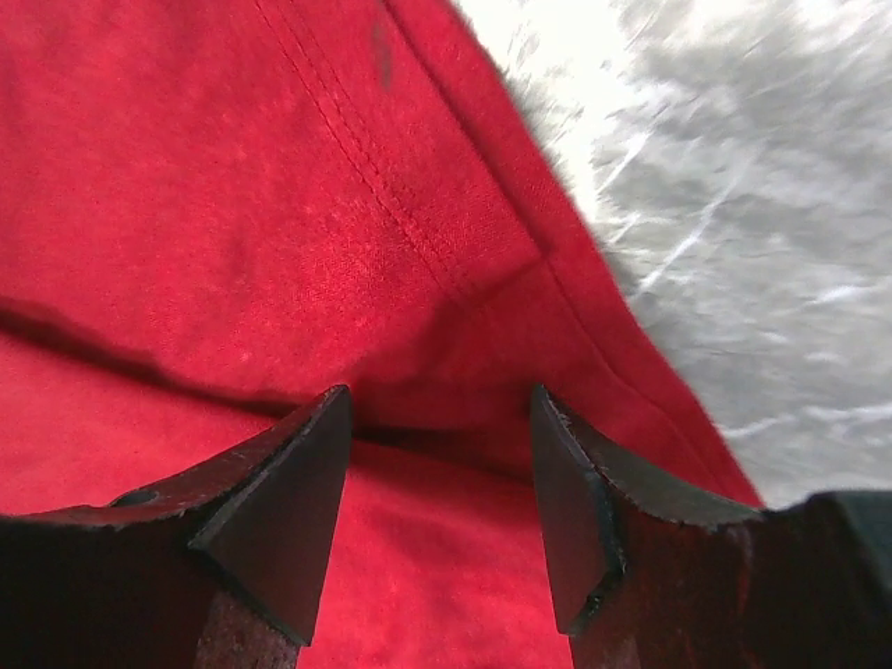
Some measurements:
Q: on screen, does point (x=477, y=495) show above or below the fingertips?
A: below
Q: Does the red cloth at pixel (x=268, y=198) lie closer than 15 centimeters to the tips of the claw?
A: yes
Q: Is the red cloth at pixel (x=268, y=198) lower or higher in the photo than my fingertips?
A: higher
